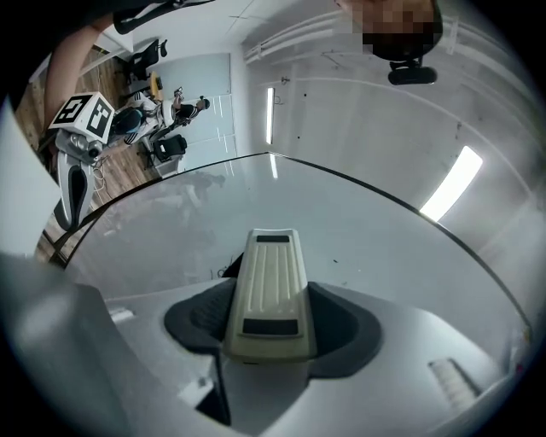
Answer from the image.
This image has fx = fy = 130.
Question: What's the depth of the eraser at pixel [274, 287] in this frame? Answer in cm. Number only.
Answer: 7.0

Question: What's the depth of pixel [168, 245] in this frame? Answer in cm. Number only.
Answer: 18.6

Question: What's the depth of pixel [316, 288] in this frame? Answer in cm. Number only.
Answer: 6.2

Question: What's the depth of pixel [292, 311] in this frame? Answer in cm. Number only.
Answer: 5.8

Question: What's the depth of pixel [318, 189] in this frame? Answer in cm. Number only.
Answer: 31.4

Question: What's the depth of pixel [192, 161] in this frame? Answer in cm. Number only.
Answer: 361.8

